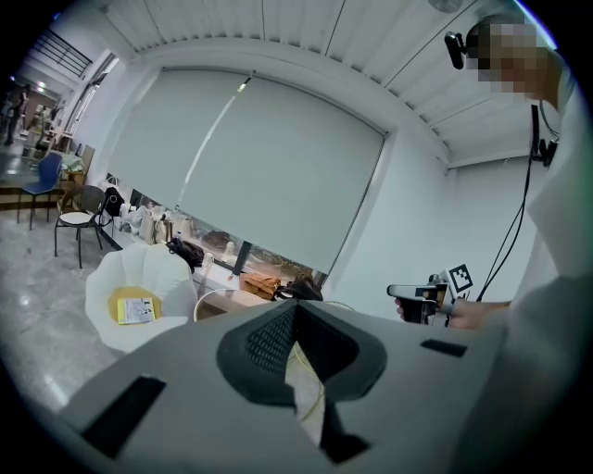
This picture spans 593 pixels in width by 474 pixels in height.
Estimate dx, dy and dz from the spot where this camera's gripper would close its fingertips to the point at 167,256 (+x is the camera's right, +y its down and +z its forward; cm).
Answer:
(-98.5, 12.9, 72.5)

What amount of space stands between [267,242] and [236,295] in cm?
55.5

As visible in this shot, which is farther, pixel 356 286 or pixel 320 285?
pixel 320 285

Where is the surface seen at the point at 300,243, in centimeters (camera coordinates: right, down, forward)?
(5.0, 9.7, 135.5)

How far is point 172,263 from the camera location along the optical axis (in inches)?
32.61

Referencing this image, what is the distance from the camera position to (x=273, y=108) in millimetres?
1175

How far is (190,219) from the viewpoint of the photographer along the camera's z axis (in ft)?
5.104

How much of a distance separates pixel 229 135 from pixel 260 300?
5.242 ft

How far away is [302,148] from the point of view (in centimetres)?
125.9

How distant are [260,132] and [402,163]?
59.01 inches

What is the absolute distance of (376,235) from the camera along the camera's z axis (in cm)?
120.6

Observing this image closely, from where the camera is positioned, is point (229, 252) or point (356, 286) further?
point (229, 252)

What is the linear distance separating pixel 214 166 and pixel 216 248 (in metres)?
1.040

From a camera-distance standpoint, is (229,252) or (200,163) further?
(229,252)

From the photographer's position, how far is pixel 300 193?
4.277 ft

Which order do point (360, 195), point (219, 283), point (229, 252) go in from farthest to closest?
point (229, 252) → point (360, 195) → point (219, 283)

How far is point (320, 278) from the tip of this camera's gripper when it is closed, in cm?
153.9

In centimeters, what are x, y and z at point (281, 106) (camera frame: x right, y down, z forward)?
(-15.3, -136.0, 117.8)

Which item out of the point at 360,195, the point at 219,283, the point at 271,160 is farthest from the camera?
the point at 360,195

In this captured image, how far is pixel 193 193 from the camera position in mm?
1187

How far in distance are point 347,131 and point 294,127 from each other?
0.599m

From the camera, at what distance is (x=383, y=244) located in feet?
3.991

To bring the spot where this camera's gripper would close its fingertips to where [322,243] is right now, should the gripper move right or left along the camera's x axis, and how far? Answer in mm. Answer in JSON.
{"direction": "right", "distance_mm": 267}

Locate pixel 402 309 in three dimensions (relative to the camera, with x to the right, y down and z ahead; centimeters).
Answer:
(25.8, 18.5, 26.3)

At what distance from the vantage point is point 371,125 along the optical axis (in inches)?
50.99

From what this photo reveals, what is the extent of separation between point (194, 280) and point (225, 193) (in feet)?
2.878

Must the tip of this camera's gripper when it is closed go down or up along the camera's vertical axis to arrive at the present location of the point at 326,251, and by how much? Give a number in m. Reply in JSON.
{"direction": "down", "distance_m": 0.133}
